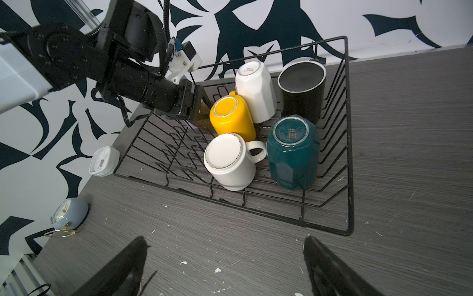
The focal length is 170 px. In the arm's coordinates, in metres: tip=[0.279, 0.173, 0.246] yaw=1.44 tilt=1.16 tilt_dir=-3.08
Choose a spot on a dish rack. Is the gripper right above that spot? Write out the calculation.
Dish rack: at (183, 173)
Spot straight below the gripper: (283, 268)
Offset right in the picture ≈ -0.219 m
Offset up in the picture ≈ 0.209 m
Picture right, in the arm's axes = (cos(yaw), sin(yaw)) = (cos(1.44), sin(1.44)) = (0.130, 0.991)
Picture up, in the arm's axes = (-sin(yaw), cos(yaw)) = (-0.991, 0.130)
Move = offset right × picture right + offset up × picture up = -0.219 × (0.130, 0.991) + 0.209 × (-0.991, 0.130) = (-0.236, -0.190) m
Goal = tip + move = (0.279, 0.173) + (-0.236, -0.190) = (0.043, -0.017) m
Length of the move = √((-0.236)² + (-0.190)²) = 0.303 m
Lined up (within 0.02 m)? 0.303 ≥ 0.02, so no
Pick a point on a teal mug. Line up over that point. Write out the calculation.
Teal mug: at (293, 144)
Spot straight below the gripper: (283, 268)
Offset right in the picture ≈ 0.058 m
Offset up in the picture ≈ 0.120 m
Picture right, in the arm's axes = (cos(yaw), sin(yaw)) = (cos(1.44), sin(1.44)) = (0.130, 0.991)
Picture up, in the arm's axes = (-sin(yaw), cos(yaw)) = (-0.991, 0.130)
Move = offset right × picture right + offset up × picture up = 0.058 × (0.130, 0.991) + 0.120 × (-0.991, 0.130) = (-0.111, 0.073) m
Goal = tip + move = (0.279, 0.173) + (-0.111, 0.073) = (0.168, 0.246) m
Length of the move = √((-0.111)² + 0.073²) = 0.133 m
Already lined up (within 0.02 m)? 0.133 ≥ 0.02, so no
